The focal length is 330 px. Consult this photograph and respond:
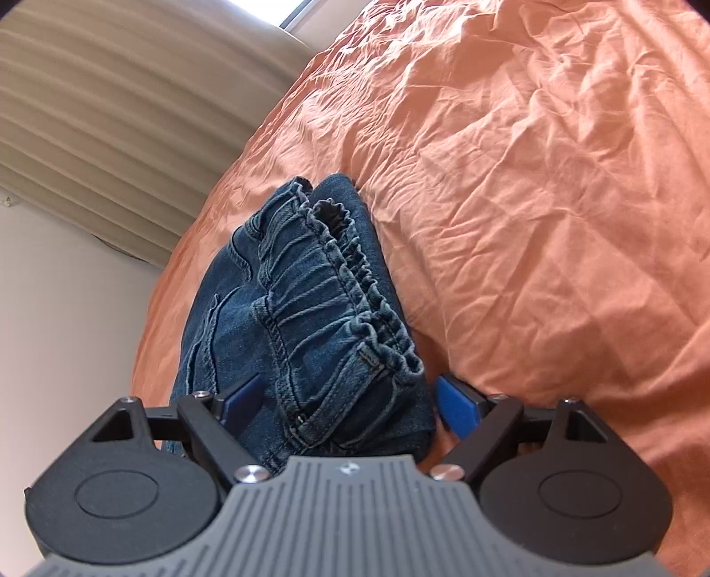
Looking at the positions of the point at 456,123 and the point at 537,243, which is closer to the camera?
the point at 537,243

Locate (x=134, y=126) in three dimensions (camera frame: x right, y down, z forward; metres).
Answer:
(-0.979, -0.771, 1.102)

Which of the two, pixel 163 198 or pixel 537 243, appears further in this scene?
pixel 163 198

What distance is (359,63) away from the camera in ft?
1.337

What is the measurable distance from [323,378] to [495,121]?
0.553ft

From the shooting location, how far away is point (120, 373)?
115.4 cm

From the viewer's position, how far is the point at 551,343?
0.325ft

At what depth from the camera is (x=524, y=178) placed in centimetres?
13.3

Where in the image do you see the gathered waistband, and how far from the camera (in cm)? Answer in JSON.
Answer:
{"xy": [337, 275], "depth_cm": 14.8}

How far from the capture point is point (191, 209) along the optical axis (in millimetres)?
1466

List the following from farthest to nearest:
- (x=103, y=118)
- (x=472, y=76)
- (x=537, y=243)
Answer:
1. (x=103, y=118)
2. (x=472, y=76)
3. (x=537, y=243)

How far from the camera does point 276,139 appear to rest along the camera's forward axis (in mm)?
515

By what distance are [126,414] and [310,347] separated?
3.16 inches

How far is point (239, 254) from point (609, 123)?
0.774 ft

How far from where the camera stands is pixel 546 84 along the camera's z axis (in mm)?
139

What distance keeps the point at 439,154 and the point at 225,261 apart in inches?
6.63

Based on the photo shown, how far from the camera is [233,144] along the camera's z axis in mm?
1281

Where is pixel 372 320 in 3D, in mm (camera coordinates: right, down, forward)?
(8, 9, 130)
